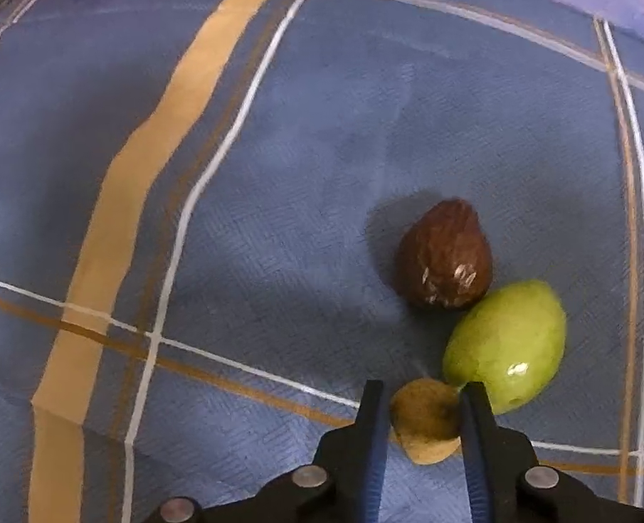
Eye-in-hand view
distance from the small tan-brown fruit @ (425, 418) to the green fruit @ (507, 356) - 3.1 centimeters
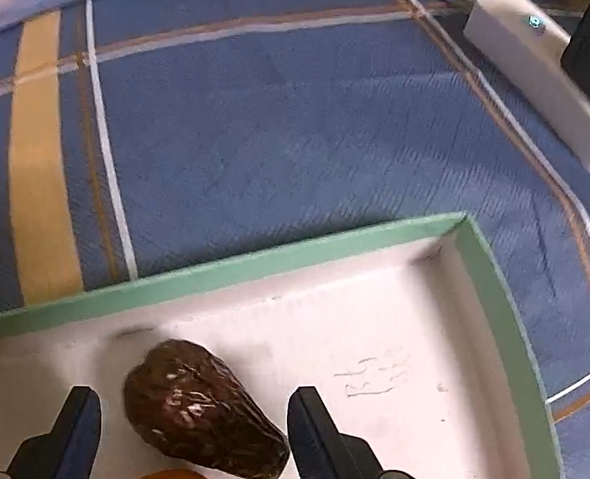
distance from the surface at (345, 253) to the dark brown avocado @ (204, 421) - 7.0 centimeters
